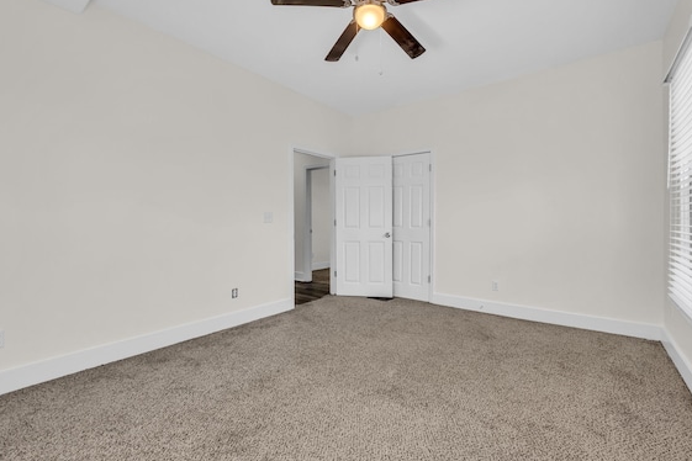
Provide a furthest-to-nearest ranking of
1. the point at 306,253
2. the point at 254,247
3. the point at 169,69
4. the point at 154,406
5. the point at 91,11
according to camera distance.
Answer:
the point at 306,253
the point at 254,247
the point at 169,69
the point at 91,11
the point at 154,406

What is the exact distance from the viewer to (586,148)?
10.8ft

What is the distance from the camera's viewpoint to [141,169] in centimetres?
293

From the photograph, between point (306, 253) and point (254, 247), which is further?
point (306, 253)

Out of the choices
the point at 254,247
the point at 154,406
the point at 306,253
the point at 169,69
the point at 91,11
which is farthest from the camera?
the point at 306,253

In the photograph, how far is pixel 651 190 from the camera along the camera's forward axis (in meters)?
2.96

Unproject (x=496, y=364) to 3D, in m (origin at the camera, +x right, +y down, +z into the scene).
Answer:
(1.17, 1.04, 2.60)

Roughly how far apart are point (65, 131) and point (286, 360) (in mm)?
2389

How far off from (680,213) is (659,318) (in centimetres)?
117

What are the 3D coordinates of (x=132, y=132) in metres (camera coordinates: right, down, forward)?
(-1.79, -0.83, 2.87)

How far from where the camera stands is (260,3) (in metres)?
2.53

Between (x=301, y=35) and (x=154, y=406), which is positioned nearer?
(x=154, y=406)

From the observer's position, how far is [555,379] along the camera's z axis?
2.33 meters

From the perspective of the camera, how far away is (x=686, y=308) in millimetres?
2084

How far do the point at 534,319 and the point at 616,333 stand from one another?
0.71 meters

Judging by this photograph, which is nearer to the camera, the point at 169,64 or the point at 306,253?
the point at 169,64

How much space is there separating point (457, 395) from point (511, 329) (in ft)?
5.07

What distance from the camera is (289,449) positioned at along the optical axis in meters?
1.70

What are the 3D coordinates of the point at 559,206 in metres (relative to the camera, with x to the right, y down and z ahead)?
(2.28, -0.26, 3.46)

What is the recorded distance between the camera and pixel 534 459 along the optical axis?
5.14 ft

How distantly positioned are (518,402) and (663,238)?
223 centimetres

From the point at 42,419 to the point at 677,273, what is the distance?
426 centimetres

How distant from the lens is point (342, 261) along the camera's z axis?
4.94 meters
